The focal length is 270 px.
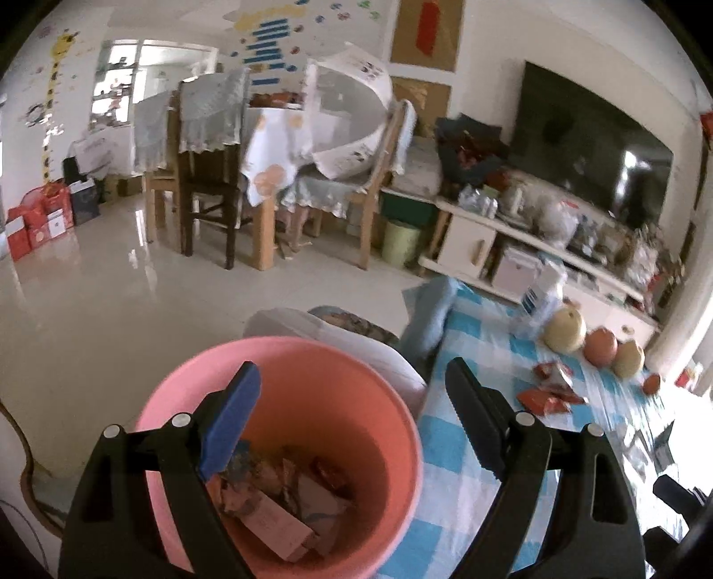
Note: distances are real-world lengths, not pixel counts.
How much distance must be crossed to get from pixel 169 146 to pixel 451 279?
132.8 centimetres

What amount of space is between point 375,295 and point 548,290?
0.962 metres

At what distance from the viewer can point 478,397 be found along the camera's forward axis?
8.0 centimetres

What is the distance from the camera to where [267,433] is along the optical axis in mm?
249

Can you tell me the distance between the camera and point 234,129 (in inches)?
32.27

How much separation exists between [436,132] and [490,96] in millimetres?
468

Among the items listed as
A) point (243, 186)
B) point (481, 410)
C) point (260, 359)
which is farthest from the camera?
point (243, 186)

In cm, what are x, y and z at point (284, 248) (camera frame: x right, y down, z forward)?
(-38.4, -24.0, 151.7)

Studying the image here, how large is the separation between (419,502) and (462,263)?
133.8cm

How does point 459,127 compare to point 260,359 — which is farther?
point 459,127

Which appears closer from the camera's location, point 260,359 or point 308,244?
point 260,359

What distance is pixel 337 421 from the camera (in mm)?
240

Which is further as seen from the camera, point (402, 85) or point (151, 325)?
point (402, 85)

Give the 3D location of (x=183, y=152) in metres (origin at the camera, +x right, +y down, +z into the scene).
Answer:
(-0.801, -0.658, 0.995)

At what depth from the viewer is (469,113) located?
1228 mm

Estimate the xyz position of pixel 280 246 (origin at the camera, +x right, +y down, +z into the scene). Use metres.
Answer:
(-0.418, -0.256, 1.530)

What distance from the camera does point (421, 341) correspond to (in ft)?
1.179

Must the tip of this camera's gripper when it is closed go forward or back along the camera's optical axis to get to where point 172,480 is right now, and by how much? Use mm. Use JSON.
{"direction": "back", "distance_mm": 88}

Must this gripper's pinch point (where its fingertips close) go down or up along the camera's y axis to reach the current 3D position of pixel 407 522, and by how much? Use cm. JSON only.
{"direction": "down", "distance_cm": 10.2}

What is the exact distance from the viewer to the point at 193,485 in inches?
1.71

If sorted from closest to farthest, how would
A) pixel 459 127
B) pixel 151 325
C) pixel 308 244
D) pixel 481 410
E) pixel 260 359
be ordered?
pixel 481 410, pixel 260 359, pixel 151 325, pixel 459 127, pixel 308 244

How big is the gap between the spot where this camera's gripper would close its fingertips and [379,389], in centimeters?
9.4

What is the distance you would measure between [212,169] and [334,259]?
0.823 meters

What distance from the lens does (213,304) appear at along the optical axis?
1.041m

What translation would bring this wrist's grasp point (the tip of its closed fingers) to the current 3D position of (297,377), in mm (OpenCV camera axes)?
(-52, 46, 113)

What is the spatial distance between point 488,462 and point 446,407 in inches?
8.68

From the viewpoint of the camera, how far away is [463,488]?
0.596 ft
